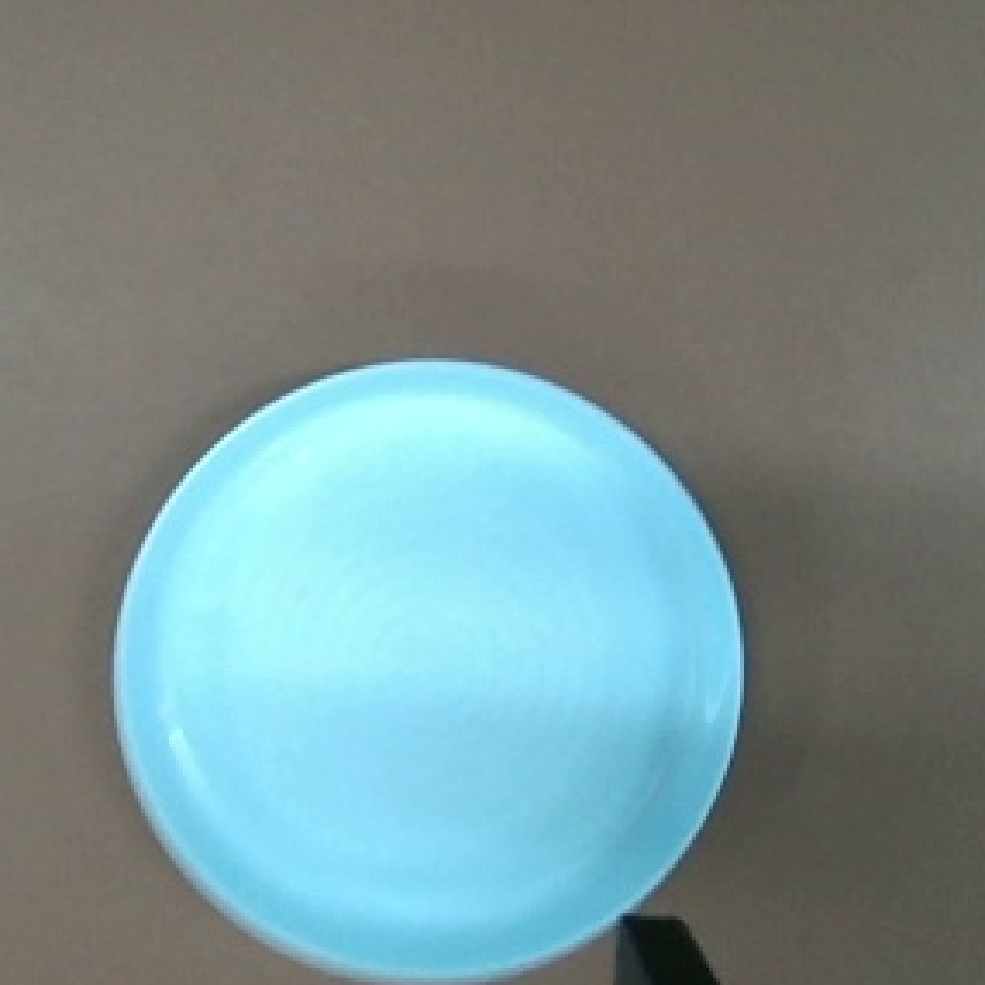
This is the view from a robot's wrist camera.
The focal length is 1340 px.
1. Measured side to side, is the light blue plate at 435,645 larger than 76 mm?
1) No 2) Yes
2
